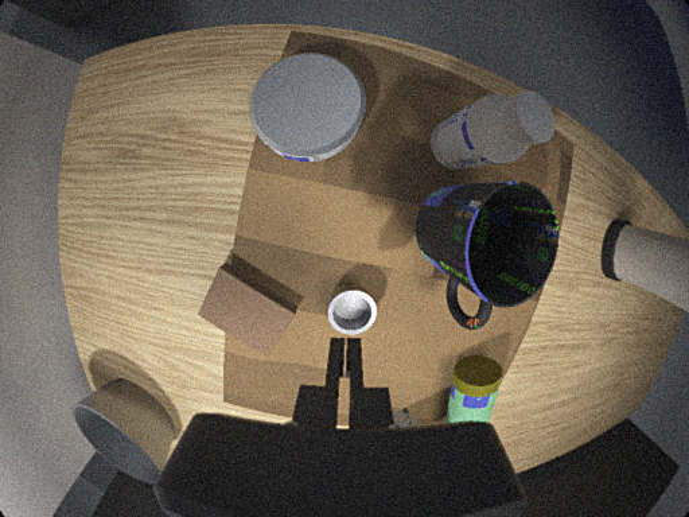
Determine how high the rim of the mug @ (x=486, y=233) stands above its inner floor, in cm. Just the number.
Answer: 9
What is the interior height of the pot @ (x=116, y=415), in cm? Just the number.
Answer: 7
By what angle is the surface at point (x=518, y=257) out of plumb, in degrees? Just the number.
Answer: 0
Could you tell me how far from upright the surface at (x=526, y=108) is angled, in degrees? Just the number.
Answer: 90
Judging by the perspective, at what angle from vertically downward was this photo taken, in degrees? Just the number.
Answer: 13
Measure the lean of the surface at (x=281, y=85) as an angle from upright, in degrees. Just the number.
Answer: 90
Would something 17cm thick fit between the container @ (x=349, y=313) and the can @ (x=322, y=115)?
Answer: No
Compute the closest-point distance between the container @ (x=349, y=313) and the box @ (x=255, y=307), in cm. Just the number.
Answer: 3
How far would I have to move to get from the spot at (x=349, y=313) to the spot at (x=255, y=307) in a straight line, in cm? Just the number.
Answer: 8
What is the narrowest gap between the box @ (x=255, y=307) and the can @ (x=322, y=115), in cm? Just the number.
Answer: 10
